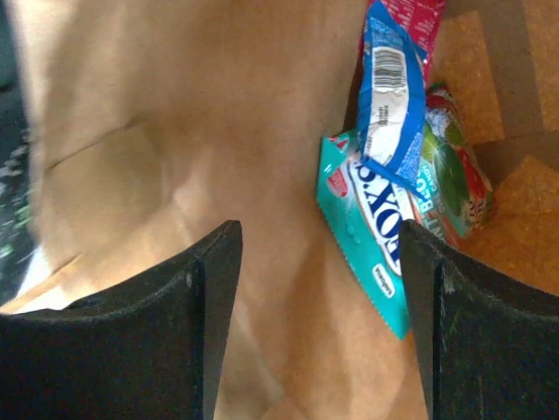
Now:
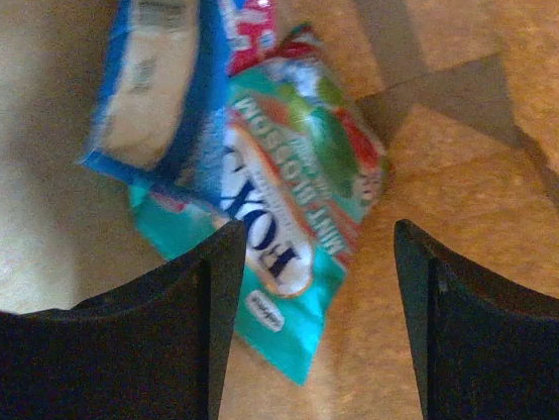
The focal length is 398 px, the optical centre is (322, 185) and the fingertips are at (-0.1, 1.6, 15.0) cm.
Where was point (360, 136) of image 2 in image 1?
[473, 172]
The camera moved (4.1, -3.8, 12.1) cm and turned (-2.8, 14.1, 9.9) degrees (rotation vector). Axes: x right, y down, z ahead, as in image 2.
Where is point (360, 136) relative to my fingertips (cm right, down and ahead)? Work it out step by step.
Match in image 1: (473, 172)
Lens distortion: small
Corrected for the turn = (473, 172) rotated by (2.8, -14.1, -9.9) degrees = (364, 138)
Shift in x = 364 − 360 = 4 px, too small to triangulate
Estimated depth ≈ 25.6 cm
Right of the camera = (x − centre x) × depth / focal length = (360 − 322) × 25.6 / 398 = 2.4 cm
Down from the camera = (y − centre y) × depth / focal length = (136 − 185) × 25.6 / 398 = -3.2 cm
From the fingertips = (right, down, depth) − fingertips = (2.4, -3.2, 25.6) − (-0.1, 1.6, 15.0) = (2.5, -4.8, 10.6) cm
Would the fingertips close on that exact spot? no
